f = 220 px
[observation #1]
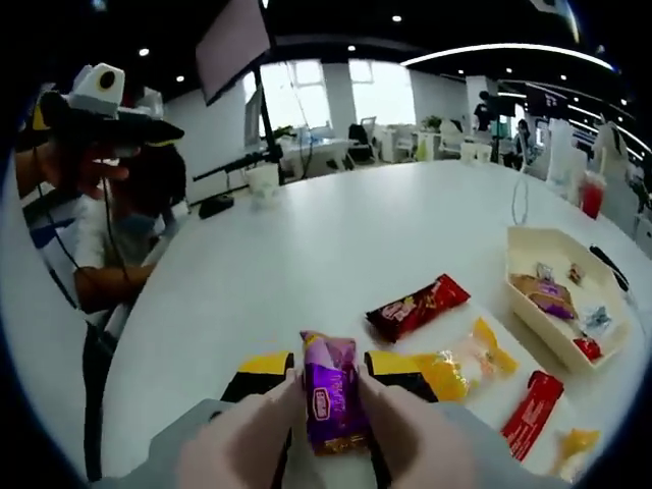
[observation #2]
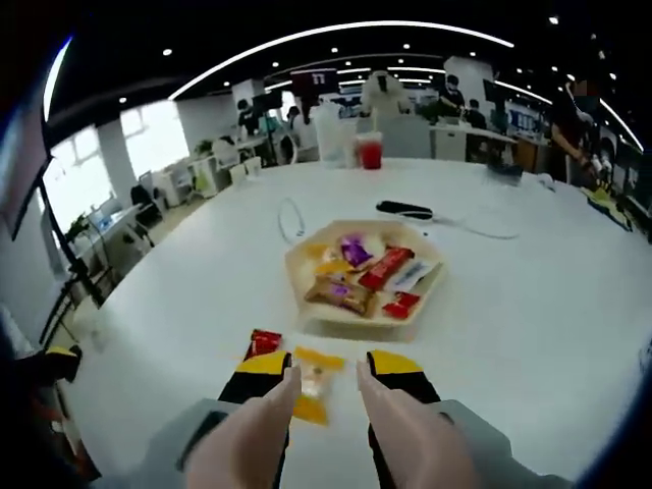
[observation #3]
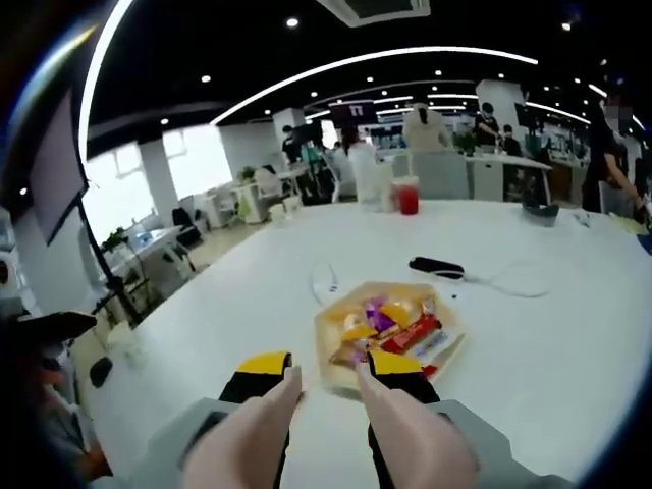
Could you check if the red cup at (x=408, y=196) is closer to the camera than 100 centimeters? yes
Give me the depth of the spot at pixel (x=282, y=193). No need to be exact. The distance from the camera to the spot at pixel (x=282, y=193) comes out to 333 centimeters.
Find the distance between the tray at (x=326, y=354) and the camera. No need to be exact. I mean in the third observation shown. The camera is separated from the tray at (x=326, y=354) by 27 centimeters.
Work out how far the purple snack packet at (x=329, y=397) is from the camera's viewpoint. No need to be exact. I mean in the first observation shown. In camera coordinates, the purple snack packet at (x=329, y=397) has a depth of 9 centimeters.
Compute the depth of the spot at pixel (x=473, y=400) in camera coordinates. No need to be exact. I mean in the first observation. Measured from the camera, the spot at pixel (x=473, y=400) is 9 centimeters away.
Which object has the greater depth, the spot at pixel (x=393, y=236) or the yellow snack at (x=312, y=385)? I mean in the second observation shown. For the spot at pixel (x=393, y=236) versus the yellow snack at (x=312, y=385), the deeper object is the spot at pixel (x=393, y=236).
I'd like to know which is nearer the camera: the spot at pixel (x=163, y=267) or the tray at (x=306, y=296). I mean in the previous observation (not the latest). Of the spot at pixel (x=163, y=267) and the tray at (x=306, y=296), the shallower in depth is the tray at (x=306, y=296).
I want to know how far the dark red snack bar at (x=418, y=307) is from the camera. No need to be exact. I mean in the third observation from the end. The distance between the lens and the dark red snack bar at (x=418, y=307) is 15 centimeters.
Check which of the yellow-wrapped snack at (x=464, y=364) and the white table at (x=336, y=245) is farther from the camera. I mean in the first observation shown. Checking the yellow-wrapped snack at (x=464, y=364) against the white table at (x=336, y=245), the farther from the camera turns out to be the white table.
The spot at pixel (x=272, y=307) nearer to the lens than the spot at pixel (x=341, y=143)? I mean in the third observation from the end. yes
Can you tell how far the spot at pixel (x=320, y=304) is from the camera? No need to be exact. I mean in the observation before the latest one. The spot at pixel (x=320, y=304) lies at roughly 26 centimeters from the camera.
